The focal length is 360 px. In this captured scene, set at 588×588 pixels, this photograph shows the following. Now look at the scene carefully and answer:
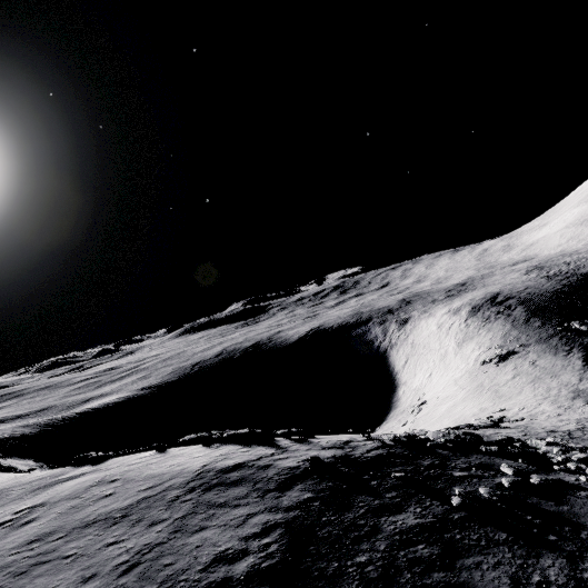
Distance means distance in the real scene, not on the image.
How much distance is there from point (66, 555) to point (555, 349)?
58.8 m

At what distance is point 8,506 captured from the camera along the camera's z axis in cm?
1610

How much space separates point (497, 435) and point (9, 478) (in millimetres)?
31853

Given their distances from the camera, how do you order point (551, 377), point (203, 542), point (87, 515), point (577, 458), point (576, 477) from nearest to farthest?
point (203, 542)
point (87, 515)
point (576, 477)
point (577, 458)
point (551, 377)

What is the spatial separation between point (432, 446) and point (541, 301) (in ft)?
193

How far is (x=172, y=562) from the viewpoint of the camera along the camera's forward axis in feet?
32.6

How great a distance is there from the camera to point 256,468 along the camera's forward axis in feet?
50.2

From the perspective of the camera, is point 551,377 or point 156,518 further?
point 551,377

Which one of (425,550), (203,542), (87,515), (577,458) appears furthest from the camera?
(577,458)

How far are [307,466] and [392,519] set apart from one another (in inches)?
178

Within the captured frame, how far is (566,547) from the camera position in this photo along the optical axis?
401 inches

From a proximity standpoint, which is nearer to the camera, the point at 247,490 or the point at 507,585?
the point at 507,585

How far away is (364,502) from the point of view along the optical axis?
1255 cm

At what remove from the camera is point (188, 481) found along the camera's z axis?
1466 centimetres

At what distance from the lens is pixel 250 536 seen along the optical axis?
1086 centimetres

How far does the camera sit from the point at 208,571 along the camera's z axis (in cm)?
950

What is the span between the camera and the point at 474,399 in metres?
48.5

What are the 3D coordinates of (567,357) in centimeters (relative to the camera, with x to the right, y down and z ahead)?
(3529, 834, 4796)

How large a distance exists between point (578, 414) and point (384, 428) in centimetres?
3261

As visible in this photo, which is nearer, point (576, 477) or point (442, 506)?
point (442, 506)

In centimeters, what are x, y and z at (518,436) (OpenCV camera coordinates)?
(1389, 891, 2271)

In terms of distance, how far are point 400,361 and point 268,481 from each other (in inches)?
2697

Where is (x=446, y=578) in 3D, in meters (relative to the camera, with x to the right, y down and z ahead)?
(3.80, 7.18, 8.99)
